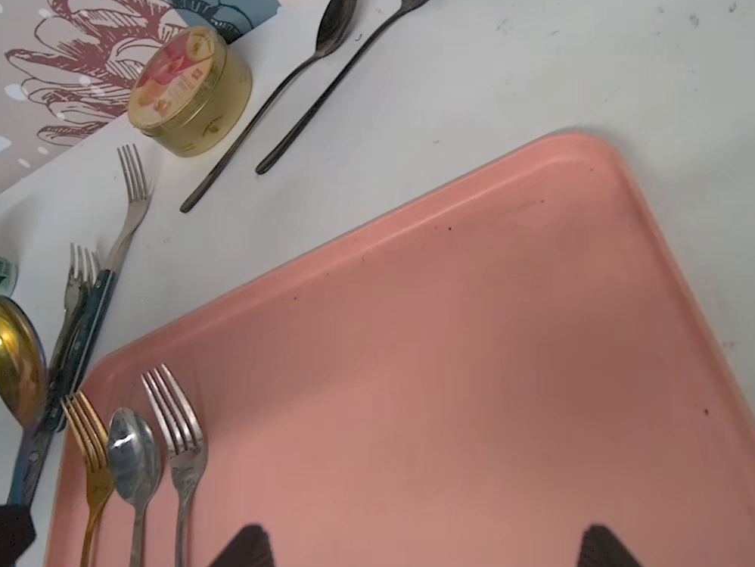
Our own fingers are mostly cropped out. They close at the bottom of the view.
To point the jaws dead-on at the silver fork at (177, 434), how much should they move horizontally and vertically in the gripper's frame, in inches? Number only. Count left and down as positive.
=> [+5.8, +5.3]
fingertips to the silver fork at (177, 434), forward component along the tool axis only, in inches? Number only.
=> 6.5
